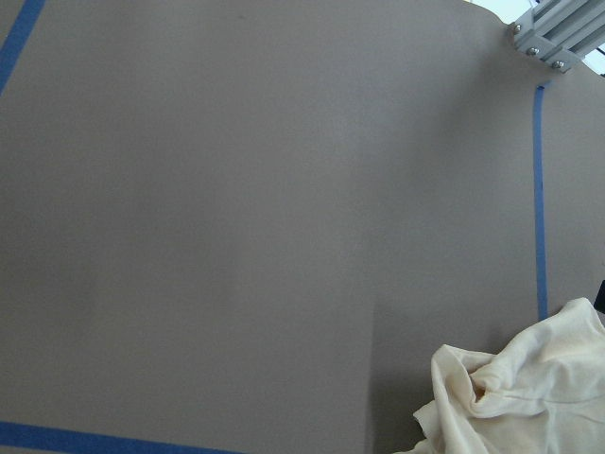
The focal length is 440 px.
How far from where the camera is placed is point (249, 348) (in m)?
0.25

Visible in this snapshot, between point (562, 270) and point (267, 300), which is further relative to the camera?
point (562, 270)

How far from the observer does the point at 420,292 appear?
306mm

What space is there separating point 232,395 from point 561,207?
0.32 meters

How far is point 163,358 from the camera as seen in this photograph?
0.769 feet

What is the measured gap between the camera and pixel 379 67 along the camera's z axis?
1.144ft

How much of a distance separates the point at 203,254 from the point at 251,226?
0.115ft

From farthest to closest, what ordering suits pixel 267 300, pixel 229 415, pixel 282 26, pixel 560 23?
1. pixel 560 23
2. pixel 282 26
3. pixel 267 300
4. pixel 229 415

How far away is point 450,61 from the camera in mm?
381

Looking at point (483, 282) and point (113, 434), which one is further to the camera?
point (483, 282)

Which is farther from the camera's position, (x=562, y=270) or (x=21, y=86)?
(x=562, y=270)

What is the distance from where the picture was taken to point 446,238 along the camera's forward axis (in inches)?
12.89

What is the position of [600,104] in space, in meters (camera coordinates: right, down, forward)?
(0.304, -0.128, 0.447)

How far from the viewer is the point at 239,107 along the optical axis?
293 millimetres

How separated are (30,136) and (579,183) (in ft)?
1.42

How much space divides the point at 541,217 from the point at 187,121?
0.29 metres

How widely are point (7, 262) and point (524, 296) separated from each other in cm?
34.4

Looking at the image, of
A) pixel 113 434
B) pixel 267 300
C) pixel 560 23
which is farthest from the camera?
pixel 560 23

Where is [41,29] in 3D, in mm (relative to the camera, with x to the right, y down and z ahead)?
(-155, -119, 259)

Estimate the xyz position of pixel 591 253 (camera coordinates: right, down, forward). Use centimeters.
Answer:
(25.1, 2.0, 38.2)

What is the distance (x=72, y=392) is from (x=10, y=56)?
7.45 inches

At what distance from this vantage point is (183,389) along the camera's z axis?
234 mm

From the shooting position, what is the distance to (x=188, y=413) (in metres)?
0.23
